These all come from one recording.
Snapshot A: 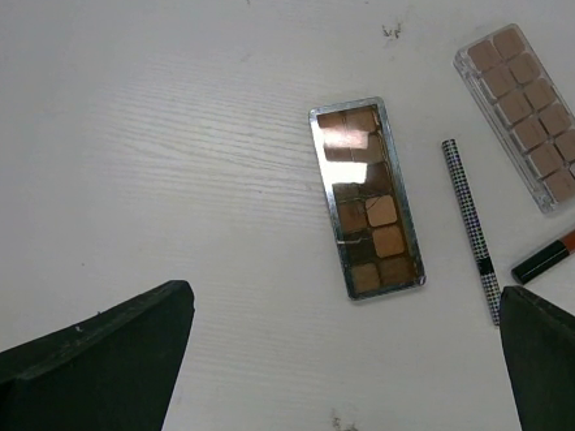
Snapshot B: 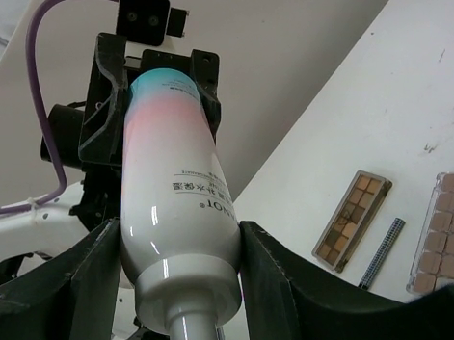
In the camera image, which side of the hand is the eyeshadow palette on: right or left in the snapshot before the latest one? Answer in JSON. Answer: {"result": "right"}
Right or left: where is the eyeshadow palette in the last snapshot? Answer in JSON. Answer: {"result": "right"}
